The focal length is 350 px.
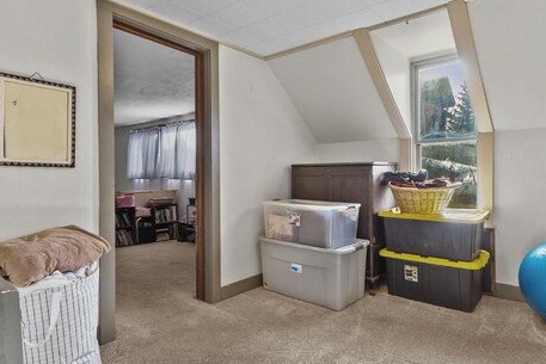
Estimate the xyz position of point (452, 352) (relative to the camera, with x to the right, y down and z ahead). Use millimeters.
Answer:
(1066, 1014, 2127)

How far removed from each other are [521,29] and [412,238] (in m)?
1.73

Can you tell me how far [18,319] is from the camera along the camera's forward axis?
1.05 meters

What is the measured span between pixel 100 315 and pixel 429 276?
245cm

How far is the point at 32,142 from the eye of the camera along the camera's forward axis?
6.57 ft

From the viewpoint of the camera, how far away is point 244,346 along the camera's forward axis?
7.36 ft

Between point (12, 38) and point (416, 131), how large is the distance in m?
3.38

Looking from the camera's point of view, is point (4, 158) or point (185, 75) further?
point (185, 75)

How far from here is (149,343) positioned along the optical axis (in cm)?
231

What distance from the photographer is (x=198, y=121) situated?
3.05 meters

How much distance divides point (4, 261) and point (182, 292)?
1.84m

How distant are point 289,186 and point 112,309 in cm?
210

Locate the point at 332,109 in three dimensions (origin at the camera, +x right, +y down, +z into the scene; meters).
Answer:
(0.63, -0.77, 3.71)

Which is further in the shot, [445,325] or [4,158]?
[445,325]

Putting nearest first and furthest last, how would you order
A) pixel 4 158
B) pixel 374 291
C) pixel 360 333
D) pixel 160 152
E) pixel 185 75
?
pixel 4 158 → pixel 360 333 → pixel 374 291 → pixel 185 75 → pixel 160 152

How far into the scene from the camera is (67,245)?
6.02 feet

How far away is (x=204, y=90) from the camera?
301cm

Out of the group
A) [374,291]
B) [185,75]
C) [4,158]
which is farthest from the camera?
[185,75]

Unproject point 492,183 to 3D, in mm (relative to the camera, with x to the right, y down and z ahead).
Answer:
(1885, 8, 3031)

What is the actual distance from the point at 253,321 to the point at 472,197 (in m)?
2.29

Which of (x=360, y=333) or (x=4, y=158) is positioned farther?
(x=360, y=333)

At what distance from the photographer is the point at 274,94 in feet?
12.0

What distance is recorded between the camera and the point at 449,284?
2797mm
